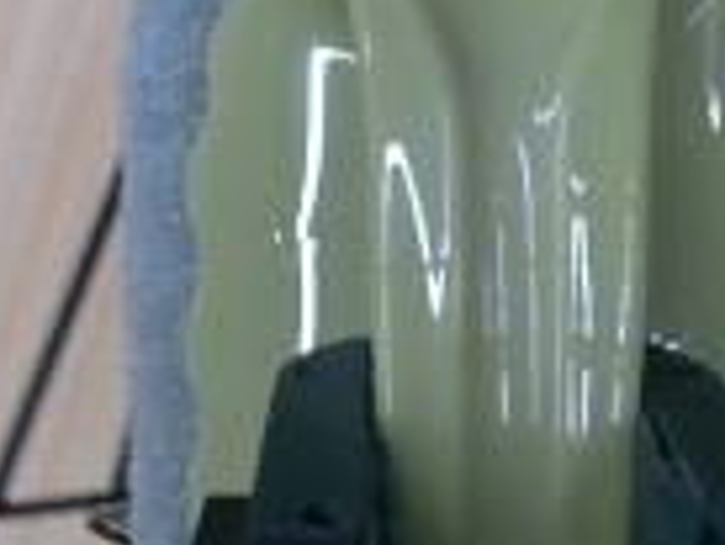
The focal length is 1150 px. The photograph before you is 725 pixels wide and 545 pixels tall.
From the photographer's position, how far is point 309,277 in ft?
0.340

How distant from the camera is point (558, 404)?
3.45 inches

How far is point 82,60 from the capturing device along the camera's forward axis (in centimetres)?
37.6

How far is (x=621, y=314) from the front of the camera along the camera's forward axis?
8.8 centimetres

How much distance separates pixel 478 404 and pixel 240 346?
3.1 cm

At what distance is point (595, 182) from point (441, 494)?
0.027m

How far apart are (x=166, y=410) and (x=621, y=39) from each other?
2.91 inches

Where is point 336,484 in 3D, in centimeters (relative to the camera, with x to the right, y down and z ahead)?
(-0.2, 1.5, 7.9)

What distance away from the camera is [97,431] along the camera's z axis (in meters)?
0.356

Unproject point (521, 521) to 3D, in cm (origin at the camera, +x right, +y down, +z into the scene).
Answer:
(1.2, 1.9, 8.7)

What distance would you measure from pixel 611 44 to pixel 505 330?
23mm

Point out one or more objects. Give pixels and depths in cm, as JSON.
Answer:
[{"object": "scrubber", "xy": [494, 134], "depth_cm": 9.0}]

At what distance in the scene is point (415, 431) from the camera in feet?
0.291

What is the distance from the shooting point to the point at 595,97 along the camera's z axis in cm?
8.9

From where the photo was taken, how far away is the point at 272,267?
0.107 m

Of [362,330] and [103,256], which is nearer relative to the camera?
[362,330]
